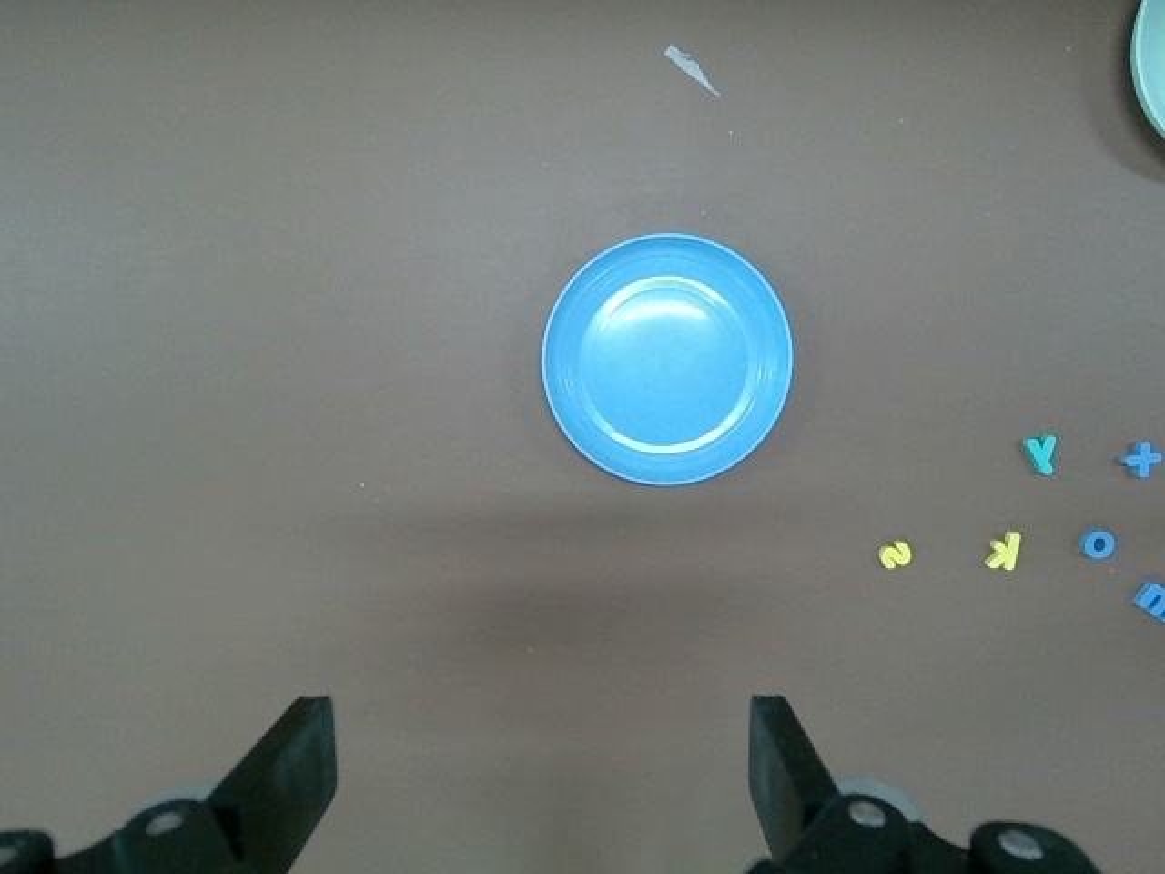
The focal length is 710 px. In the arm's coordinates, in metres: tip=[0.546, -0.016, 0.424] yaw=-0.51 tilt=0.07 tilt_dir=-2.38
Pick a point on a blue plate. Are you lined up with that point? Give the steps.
Blue plate: at (668, 341)
Spot straight below the gripper: (586, 443)
Offset right in the image ≈ 0.068 m
Offset up in the image ≈ 0.079 m
Image right, in the arm's axes = (cos(yaw), sin(yaw)) = (cos(-0.51), sin(-0.51)) = (0.873, -0.488)
Image up, in the arm's axes = (-sin(yaw), cos(yaw)) = (0.488, 0.873)
Move = offset right * image right + offset up * image up = 0.068 * (0.873, -0.488) + 0.079 * (0.488, 0.873) = (0.098, 0.036) m
Goal = tip + move = (0.546, -0.016) + (0.098, 0.036) = (0.644, 0.020) m
Distance to move = sqrt(0.098^2 + 0.036^2) = 0.104 m
Lined up (within 0.02 m)? 0.104 >= 0.02, so no
